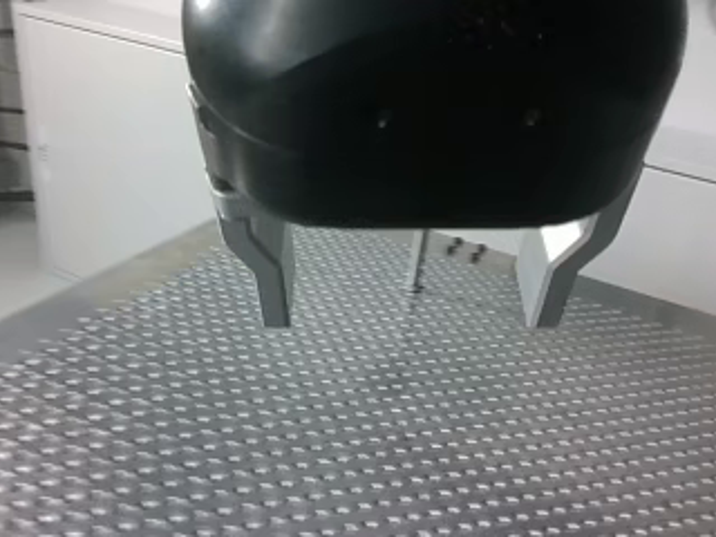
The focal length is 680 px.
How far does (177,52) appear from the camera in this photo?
1.434 m

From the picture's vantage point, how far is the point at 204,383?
20.21 inches

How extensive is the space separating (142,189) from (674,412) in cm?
135.2

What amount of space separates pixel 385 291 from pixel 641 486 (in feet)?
0.976

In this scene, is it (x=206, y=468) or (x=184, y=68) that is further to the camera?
(x=184, y=68)

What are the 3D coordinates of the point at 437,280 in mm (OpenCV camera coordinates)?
(84, 13, 720)

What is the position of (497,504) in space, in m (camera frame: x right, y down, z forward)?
(0.091, 0.154, 0.441)

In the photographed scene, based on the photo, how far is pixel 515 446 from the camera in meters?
0.495

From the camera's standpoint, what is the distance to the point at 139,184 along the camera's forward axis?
1.622 meters

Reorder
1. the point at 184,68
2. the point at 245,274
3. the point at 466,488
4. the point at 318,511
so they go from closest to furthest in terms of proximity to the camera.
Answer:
the point at 318,511, the point at 466,488, the point at 245,274, the point at 184,68

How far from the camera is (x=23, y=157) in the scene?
2098 millimetres

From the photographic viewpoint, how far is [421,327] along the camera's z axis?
24.71 inches

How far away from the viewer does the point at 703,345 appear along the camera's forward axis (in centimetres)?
66.8

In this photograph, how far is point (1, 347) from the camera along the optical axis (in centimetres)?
51.9

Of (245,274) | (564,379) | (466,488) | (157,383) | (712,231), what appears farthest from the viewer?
(712,231)

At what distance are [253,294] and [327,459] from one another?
0.226 metres

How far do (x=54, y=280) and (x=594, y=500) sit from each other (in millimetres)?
1767

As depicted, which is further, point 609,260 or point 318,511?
point 609,260

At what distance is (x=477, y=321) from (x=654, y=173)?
64.7 centimetres

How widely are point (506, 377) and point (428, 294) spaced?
143 millimetres

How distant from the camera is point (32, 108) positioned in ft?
5.463

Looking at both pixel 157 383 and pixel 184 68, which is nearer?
pixel 157 383

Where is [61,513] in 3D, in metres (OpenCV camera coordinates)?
(-0.171, 0.142, 0.390)
